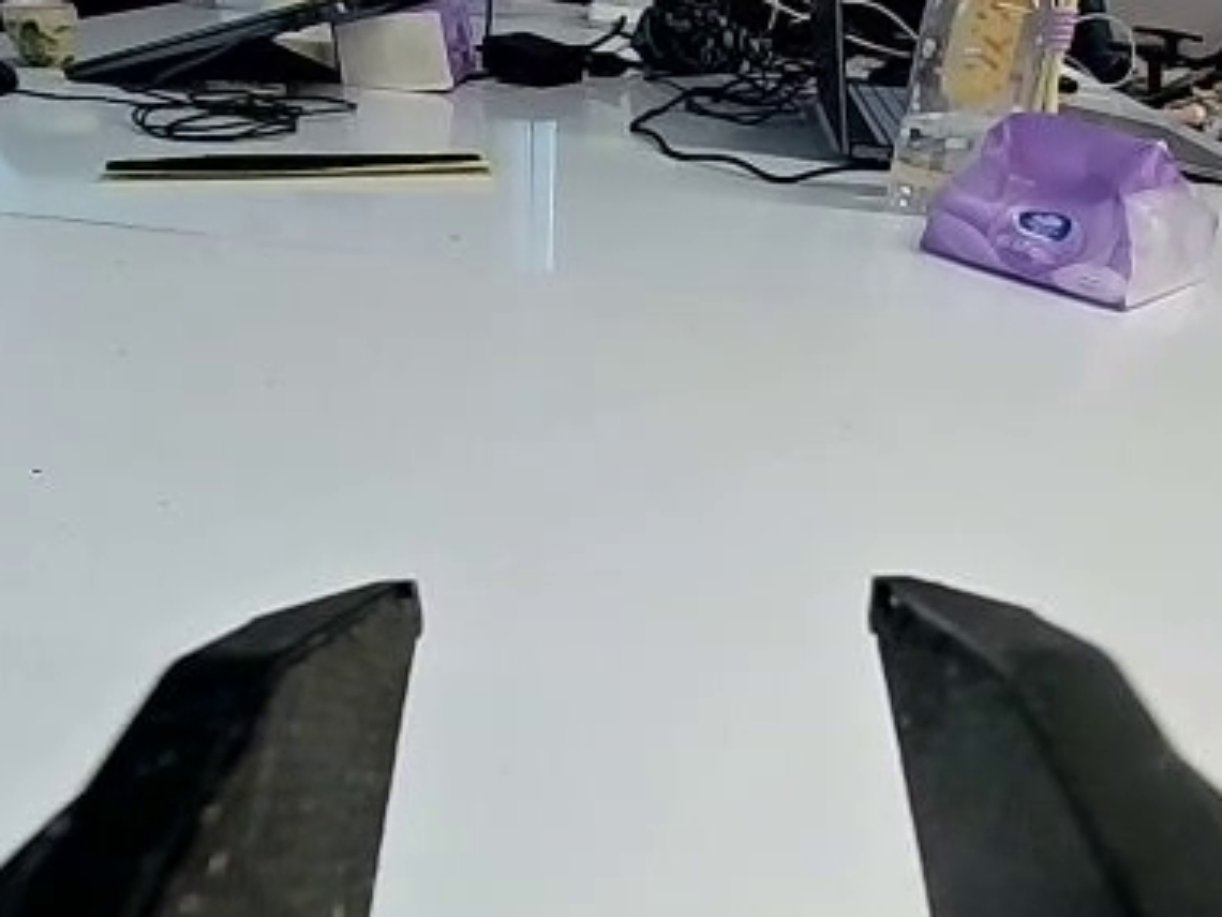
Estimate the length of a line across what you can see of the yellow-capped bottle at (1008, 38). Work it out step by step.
Physical size ≈ 8.4 cm
Edges: (921, 19), (1065, 51)
Size in pixels = sqrt((1065 - 921)^2 + (51 - 19)^2) = 148 px
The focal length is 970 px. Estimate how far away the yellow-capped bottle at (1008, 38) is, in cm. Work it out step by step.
Depth = focal length * physical size / size in pixels = 970 * 8.4 / 148 = 55.1 cm
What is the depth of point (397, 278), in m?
0.44
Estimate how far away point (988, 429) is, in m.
0.37
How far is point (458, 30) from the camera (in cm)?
83.7
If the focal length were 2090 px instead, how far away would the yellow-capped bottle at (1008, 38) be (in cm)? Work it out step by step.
Depth = focal length * physical size / size in pixels = 2090 * 8.4 / 148 = 118.6 cm
